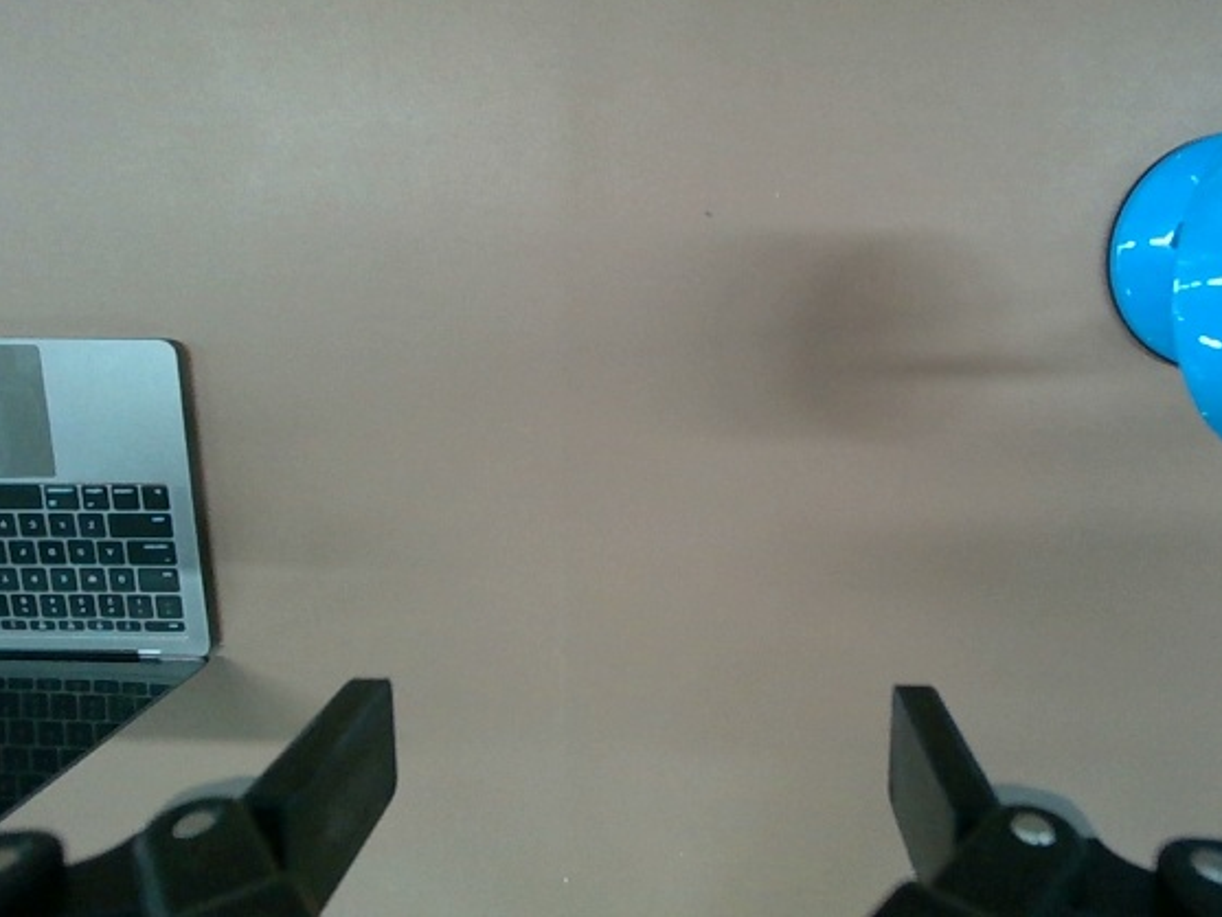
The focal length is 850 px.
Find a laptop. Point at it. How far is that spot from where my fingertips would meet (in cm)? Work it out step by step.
Where the fingertips would meet: pixel (649, 703), depth ≈ 16.4 cm
Laptop: pixel (102, 586), depth ≈ 54.5 cm
Ahead = object depth - fingertip depth = 54.5 - 16.4 = 38.1 cm
Right of the fingertips ≈ -38.1 cm
Down from the fingertips ≈ 6.5 cm
Straight-line distance = √(ahead² + right² + down²) = √(38.1² + (-38.1)² + 6.5²) = 54.3 cm
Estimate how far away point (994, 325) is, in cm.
51.6
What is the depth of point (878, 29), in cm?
48.6
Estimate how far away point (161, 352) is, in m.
0.52
